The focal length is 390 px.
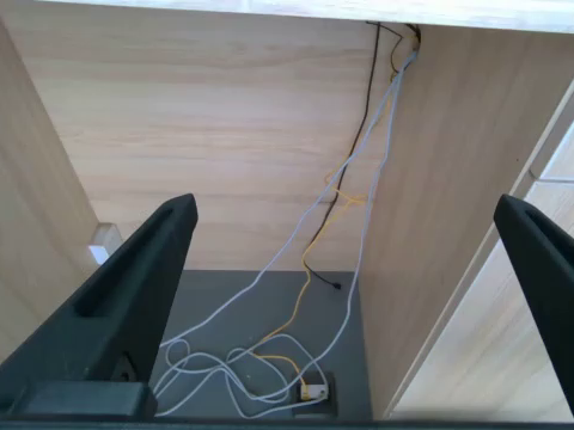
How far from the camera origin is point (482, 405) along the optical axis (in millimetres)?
762

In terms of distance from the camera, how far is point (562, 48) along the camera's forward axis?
0.322 m

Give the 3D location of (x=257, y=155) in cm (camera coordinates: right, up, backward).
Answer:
(-6.3, 13.2, -94.2)

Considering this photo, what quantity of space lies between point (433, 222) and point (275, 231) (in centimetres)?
57.1

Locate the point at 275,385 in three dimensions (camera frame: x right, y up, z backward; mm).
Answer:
(-25, -426, -1015)

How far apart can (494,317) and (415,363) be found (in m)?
0.203

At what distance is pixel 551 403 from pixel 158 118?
0.966 meters

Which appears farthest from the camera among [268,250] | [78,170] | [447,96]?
[268,250]

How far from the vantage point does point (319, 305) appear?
1144mm

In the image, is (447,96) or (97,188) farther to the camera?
(97,188)

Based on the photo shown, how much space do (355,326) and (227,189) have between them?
0.505 meters

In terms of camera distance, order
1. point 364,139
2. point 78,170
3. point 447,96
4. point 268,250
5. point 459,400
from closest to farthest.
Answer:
point 447,96 → point 459,400 → point 364,139 → point 78,170 → point 268,250

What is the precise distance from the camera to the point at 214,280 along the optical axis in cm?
120.7

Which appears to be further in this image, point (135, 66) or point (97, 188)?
point (97, 188)

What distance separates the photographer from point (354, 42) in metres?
0.749

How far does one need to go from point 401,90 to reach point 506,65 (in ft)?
1.278

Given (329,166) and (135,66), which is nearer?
(135,66)

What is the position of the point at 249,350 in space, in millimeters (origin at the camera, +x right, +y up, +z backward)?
(-94, -355, -1069)

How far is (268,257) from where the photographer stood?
119.3 cm

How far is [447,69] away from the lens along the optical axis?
569mm

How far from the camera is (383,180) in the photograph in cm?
91.9

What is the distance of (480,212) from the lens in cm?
45.5

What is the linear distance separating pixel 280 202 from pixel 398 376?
0.494 m
